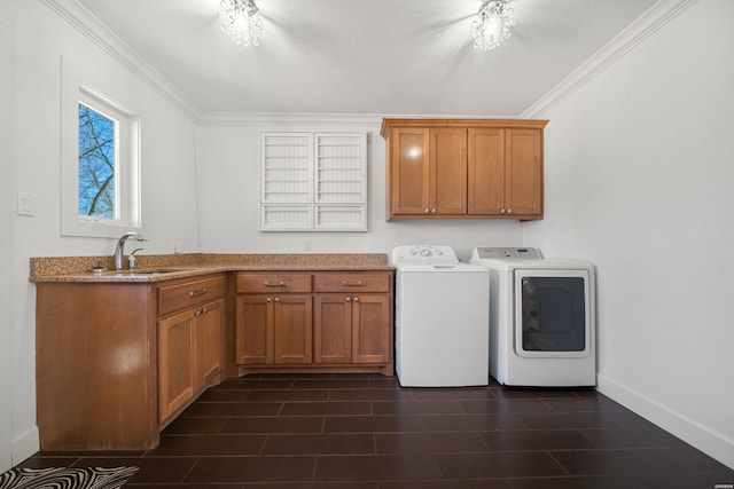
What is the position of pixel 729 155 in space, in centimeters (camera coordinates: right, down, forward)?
(172, -42, 157)

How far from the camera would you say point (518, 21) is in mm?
1942

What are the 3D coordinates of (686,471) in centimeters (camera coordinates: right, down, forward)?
(149, 106, 154)

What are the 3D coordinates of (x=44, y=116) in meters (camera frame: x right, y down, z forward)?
(-1.65, -0.66, 1.69)

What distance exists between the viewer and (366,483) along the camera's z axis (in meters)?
1.46

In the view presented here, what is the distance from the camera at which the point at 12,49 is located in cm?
153

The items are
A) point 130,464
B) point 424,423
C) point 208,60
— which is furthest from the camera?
point 208,60

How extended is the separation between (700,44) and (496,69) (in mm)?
1100

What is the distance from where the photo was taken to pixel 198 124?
10.8ft

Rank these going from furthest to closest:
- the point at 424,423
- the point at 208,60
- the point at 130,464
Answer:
the point at 208,60, the point at 424,423, the point at 130,464

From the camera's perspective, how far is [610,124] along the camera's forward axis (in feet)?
7.50

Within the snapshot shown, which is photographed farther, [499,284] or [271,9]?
[499,284]

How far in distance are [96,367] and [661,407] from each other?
3081 millimetres

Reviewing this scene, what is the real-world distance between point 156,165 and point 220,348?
1556mm

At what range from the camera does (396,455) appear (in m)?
1.66

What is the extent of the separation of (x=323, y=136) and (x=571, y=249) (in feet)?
8.10

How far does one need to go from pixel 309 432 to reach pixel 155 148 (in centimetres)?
242

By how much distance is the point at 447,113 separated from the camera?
328 cm

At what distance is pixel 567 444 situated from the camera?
1754mm

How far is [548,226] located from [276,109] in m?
2.77

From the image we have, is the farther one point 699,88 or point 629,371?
point 629,371

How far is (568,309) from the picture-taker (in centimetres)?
241

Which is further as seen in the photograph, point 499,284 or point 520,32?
point 499,284
